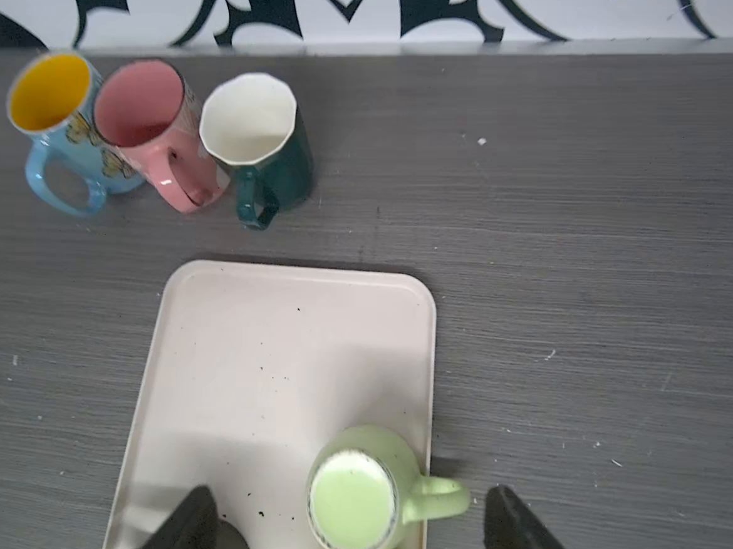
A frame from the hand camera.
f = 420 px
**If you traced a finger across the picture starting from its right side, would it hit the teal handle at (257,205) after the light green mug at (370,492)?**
yes

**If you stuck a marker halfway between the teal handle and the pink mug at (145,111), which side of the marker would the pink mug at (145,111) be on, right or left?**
left

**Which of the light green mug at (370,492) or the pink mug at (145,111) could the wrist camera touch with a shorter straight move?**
the light green mug

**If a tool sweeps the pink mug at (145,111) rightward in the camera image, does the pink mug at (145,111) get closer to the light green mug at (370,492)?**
yes

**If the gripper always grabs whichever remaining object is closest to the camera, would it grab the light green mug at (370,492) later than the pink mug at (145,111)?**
no

